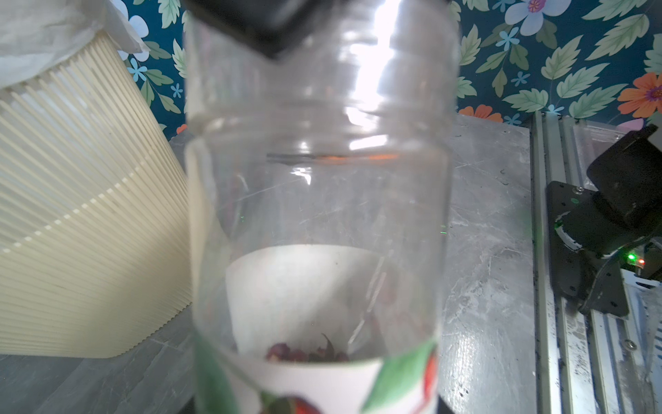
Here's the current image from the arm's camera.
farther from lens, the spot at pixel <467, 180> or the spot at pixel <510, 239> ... The spot at pixel <467, 180>.
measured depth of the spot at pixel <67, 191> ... 15.3 cm.
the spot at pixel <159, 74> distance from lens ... 50.0 cm.
